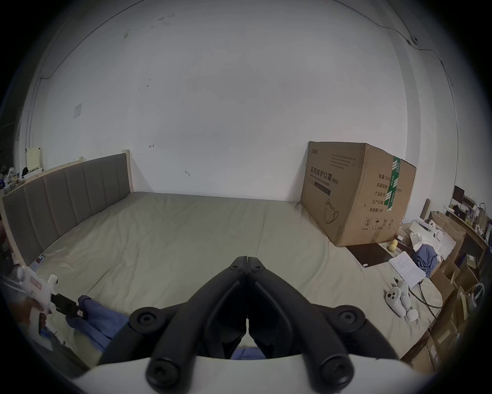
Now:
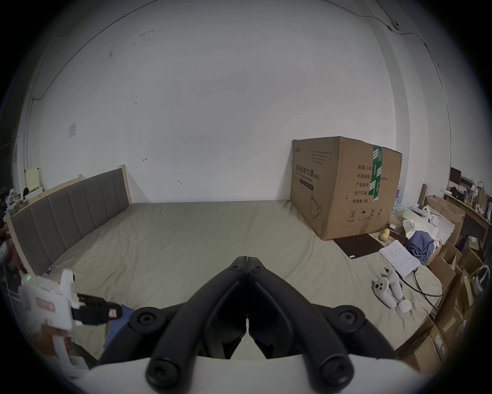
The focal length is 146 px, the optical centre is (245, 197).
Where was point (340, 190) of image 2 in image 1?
[360, 198]
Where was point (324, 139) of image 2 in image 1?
[347, 144]
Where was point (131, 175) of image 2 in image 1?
[135, 161]
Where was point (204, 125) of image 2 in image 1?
[219, 116]
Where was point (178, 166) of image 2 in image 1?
[187, 156]
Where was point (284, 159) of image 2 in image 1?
[299, 160]
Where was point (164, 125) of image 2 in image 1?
[176, 111]
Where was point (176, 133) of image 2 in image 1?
[189, 121]
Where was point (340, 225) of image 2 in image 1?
[355, 233]
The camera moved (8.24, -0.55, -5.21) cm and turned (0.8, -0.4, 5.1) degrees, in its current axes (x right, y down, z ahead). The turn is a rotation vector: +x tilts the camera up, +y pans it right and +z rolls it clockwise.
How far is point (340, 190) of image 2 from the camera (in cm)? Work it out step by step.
Match in image 1: (360, 198)
Lens distortion: too large to triangulate
Estimated depth ≈ 55.9 cm
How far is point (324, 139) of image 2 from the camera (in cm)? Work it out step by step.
Match in image 1: (347, 144)
Lens distortion: too large to triangulate
Estimated depth ≈ 61.1 cm
